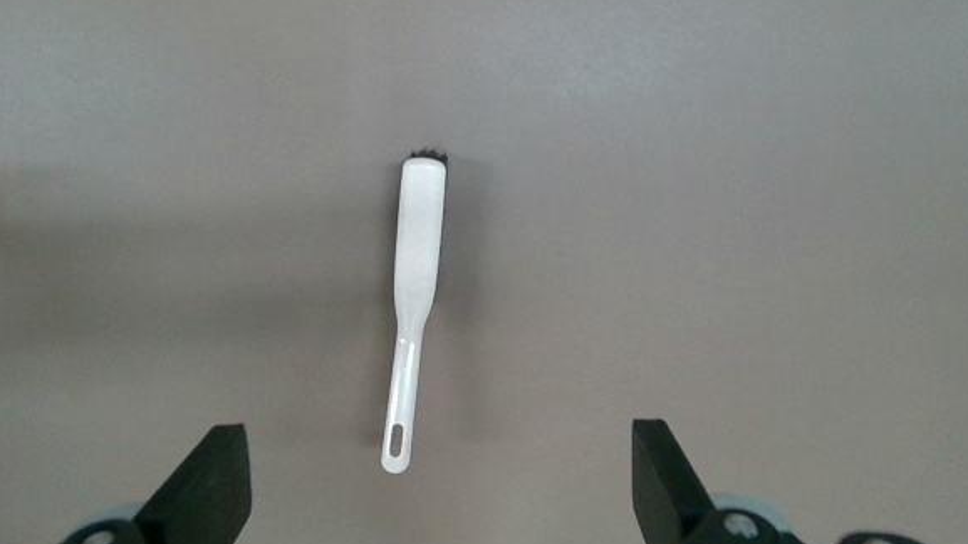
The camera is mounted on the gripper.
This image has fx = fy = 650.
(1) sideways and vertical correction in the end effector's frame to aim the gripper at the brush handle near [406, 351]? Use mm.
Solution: The sideways and vertical offset from the gripper's axis to the brush handle near [406, 351] is 56mm left and 132mm down.
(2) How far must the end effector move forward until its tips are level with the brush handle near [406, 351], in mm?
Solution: The forward distance from the fingertips along the gripper's axis to the brush handle near [406, 351] is 418mm.
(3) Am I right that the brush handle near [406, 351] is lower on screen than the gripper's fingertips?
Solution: No.
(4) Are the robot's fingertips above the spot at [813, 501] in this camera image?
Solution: Yes.
